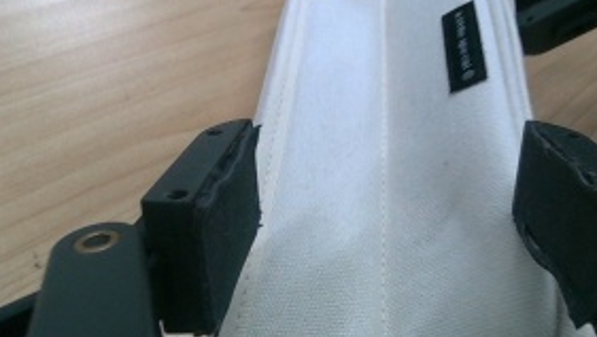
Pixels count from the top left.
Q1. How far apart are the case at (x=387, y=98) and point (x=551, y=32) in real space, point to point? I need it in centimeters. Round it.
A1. The distance is about 8 cm.

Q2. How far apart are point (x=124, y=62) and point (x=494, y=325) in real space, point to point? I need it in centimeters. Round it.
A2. The distance is about 19 cm.

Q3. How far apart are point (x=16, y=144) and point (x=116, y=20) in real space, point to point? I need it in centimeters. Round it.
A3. The distance is about 8 cm.

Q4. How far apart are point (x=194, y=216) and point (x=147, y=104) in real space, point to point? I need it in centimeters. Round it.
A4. The distance is about 15 cm.

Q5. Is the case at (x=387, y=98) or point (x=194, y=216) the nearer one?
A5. Going with point (x=194, y=216).

